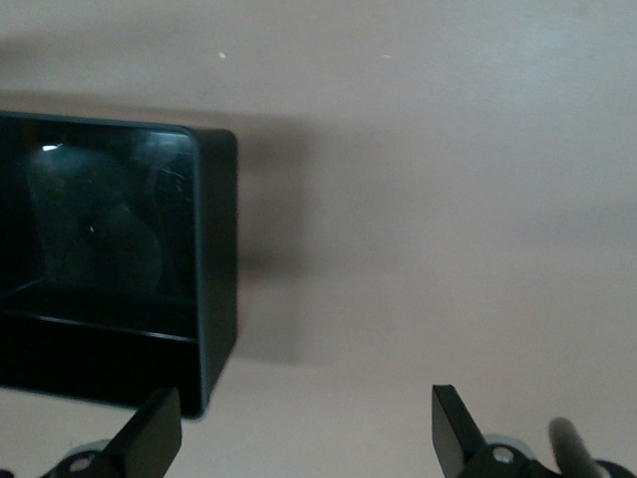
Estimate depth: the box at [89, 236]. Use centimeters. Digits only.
44.2
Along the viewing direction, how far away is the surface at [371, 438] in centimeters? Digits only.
46.3
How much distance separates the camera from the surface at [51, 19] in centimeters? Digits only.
38.5
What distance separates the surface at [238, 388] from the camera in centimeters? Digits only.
47.6
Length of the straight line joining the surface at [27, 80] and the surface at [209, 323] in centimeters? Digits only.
29.4
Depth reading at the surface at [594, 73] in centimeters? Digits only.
31.6
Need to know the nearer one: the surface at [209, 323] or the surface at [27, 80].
surface at [209, 323]
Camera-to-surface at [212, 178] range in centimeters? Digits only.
32.2
